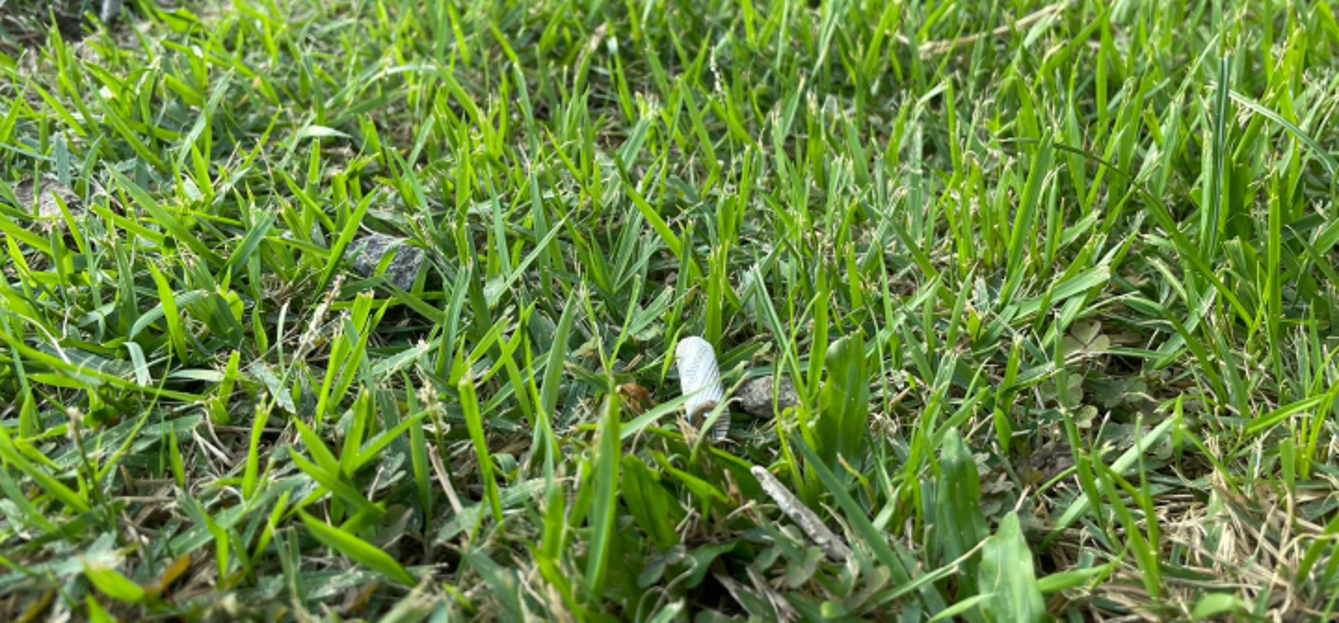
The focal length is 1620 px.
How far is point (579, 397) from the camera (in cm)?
49.9
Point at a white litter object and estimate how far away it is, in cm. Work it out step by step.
Pixel: (702, 384)
Opposite edges: (689, 337), (716, 437)
Size in pixels = sqrt((716 - 689)**2 + (437 - 337)**2) = 104 px
True size ~ 3.2 cm
Depth = focal length * true size / size in pixels = 1620 * 3.2 / 104 = 49.8 cm
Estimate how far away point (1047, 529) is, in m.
0.464
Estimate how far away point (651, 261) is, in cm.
56.7
